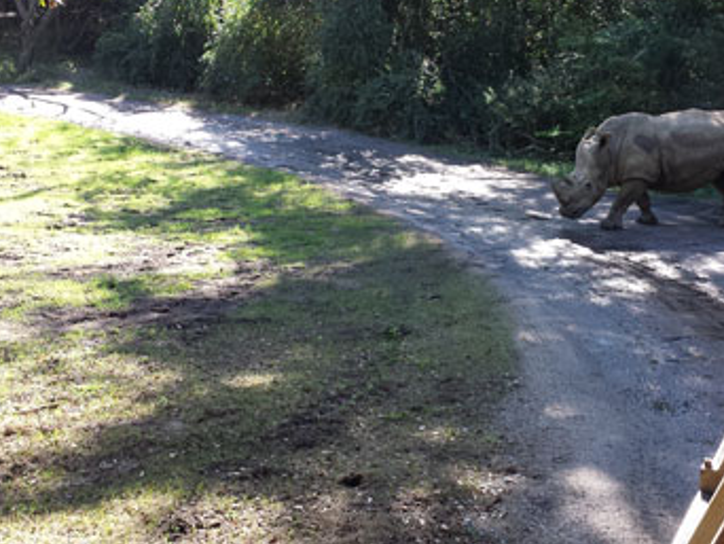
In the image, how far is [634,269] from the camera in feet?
30.2

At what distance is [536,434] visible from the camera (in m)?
5.20

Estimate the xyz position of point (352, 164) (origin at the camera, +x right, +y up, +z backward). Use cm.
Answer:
(-14, 159, -1598)

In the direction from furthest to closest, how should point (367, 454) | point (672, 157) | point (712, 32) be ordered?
1. point (712, 32)
2. point (672, 157)
3. point (367, 454)

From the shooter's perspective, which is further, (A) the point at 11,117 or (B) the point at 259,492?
(A) the point at 11,117

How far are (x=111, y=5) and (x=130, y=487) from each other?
91.8ft

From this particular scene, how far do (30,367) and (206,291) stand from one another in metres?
2.10

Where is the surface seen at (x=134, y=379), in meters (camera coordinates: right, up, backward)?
(-1.26, -0.59, -6.22)

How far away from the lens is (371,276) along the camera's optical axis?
28.9ft

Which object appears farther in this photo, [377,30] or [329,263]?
[377,30]

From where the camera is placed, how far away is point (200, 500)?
179 inches

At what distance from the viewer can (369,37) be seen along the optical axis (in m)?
20.0

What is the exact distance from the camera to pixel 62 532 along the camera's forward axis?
4296 millimetres

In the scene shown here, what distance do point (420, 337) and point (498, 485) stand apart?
2.40 meters

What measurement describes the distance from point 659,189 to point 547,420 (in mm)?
6966

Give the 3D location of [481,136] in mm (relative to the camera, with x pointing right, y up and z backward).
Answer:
(2043, 2315, -18411)

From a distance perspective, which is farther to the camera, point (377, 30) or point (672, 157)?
point (377, 30)

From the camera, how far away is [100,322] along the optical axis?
7530mm

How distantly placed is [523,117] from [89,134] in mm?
7261

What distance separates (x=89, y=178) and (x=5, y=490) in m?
10.0

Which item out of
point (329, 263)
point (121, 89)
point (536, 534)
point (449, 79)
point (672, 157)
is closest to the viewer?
point (536, 534)

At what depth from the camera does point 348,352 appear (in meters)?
6.67

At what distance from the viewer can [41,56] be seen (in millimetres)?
30752
